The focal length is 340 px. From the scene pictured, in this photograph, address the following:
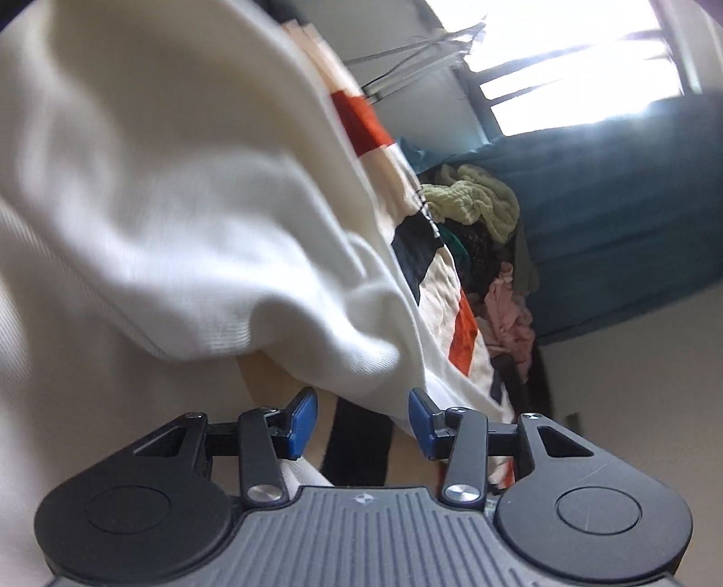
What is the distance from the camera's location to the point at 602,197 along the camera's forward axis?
54.27 inches

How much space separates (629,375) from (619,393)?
144 millimetres

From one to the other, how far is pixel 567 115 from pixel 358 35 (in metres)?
1.104

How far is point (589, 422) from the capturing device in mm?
1564

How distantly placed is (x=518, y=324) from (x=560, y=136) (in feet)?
3.114

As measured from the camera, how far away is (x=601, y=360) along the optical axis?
179.0 cm

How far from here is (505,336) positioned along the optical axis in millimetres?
1407

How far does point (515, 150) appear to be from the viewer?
1.321 meters

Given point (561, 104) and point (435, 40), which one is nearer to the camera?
point (435, 40)

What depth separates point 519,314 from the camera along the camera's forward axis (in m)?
1.511

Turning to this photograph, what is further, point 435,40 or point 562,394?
point 562,394

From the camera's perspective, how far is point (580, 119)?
46.13 inches

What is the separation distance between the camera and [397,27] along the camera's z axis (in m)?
1.090

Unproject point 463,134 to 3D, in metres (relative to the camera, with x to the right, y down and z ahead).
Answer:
(0.468, -0.853, 1.389)

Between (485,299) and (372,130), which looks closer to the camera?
(372,130)

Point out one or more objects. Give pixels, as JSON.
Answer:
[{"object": "white garment", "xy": [180, 203]}]

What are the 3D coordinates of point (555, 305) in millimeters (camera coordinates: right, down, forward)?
(1224, -57, 1920)

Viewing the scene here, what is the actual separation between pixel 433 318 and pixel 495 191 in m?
1.134
